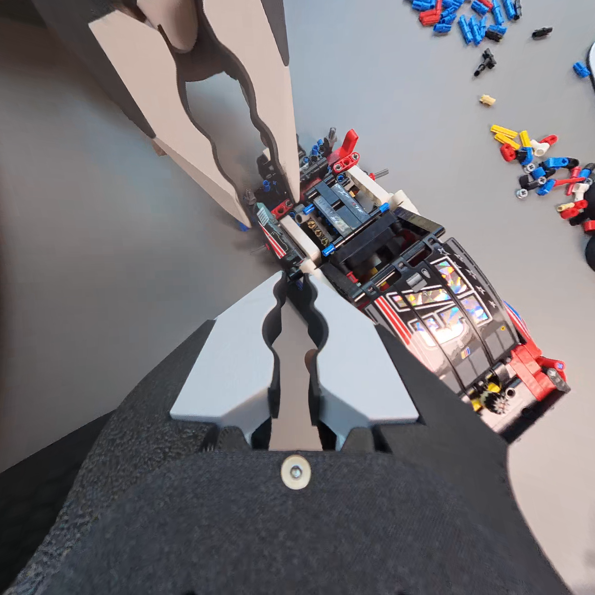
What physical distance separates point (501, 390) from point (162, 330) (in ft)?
0.84

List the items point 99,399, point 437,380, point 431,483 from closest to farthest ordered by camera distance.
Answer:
point 431,483 → point 437,380 → point 99,399

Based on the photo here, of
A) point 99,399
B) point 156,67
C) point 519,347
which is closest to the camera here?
point 156,67

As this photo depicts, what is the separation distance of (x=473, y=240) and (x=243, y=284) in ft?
0.68

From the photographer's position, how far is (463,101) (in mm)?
229

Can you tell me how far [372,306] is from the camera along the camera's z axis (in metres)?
0.14

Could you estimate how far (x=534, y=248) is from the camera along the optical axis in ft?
0.74

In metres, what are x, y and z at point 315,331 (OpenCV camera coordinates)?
(0.008, 0.015, 0.108)

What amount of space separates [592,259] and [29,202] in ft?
1.59

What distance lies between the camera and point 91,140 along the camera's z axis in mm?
210

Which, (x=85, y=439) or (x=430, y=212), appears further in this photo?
(x=430, y=212)

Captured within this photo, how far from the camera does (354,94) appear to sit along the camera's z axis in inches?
8.82

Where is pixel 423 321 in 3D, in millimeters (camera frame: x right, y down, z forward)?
(74, 14, 146)

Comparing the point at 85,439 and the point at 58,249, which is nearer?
the point at 85,439

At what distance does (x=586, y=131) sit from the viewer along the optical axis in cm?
23.4

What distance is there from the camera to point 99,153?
0.688 ft

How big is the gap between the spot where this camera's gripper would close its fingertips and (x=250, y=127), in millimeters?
155

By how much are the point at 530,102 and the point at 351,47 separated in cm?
17.4

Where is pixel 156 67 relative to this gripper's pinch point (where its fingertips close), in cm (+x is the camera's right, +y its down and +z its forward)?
(-6.2, -8.7, -4.3)

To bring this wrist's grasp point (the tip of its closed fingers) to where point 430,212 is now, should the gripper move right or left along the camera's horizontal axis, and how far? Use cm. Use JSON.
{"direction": "right", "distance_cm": 11.9}

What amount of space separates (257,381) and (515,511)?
6.1 centimetres

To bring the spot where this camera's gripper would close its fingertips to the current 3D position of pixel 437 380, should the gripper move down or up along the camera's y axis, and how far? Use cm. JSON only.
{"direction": "down", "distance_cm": 3.9}

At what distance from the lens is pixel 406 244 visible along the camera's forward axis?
171 millimetres

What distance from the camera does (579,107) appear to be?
235mm

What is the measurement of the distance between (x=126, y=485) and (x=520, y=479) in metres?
0.31

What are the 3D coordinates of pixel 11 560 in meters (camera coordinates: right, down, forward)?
(-0.199, 0.183, 0.174)
